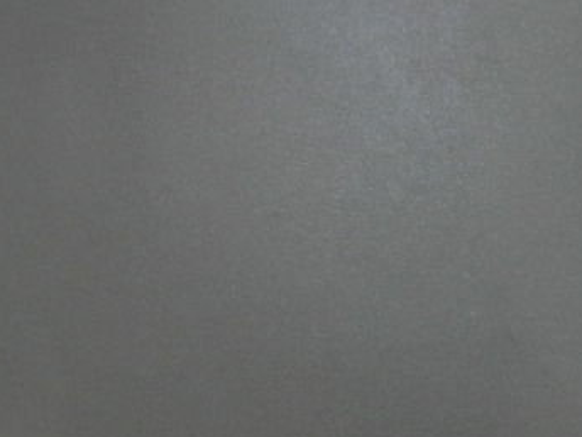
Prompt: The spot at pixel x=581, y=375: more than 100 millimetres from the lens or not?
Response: yes

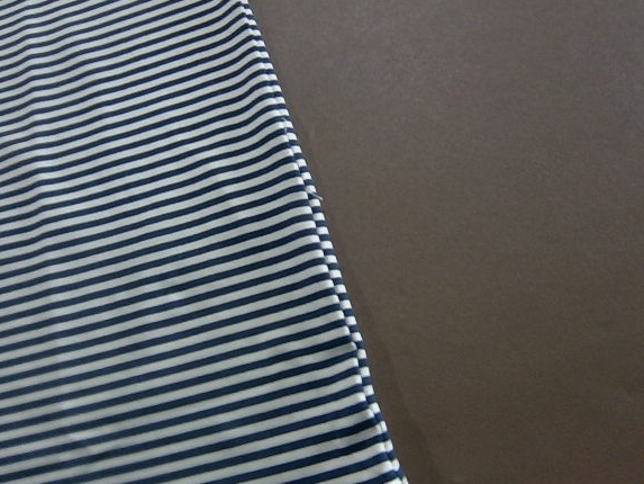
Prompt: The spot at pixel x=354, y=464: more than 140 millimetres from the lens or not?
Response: yes

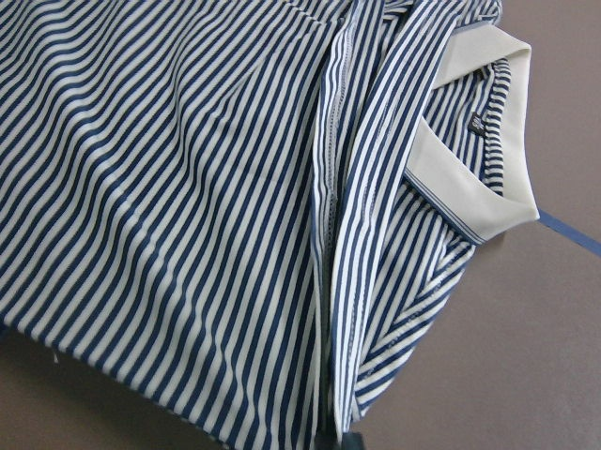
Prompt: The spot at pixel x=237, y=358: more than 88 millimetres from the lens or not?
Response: yes

